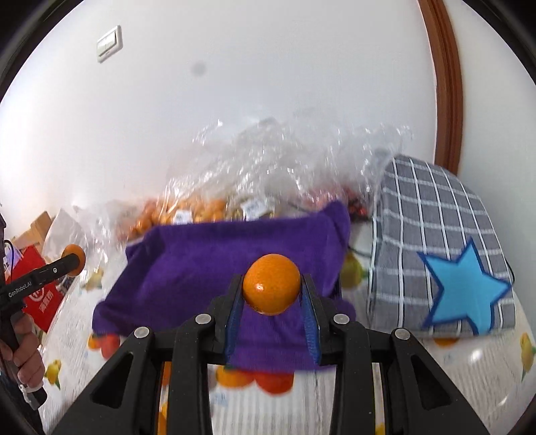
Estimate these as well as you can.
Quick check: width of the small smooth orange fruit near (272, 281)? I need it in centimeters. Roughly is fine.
3 cm
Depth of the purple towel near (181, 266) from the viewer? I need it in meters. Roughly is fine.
0.32 m
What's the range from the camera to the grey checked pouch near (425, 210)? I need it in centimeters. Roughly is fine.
26 cm
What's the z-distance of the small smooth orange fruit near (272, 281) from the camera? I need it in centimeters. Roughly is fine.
11 cm
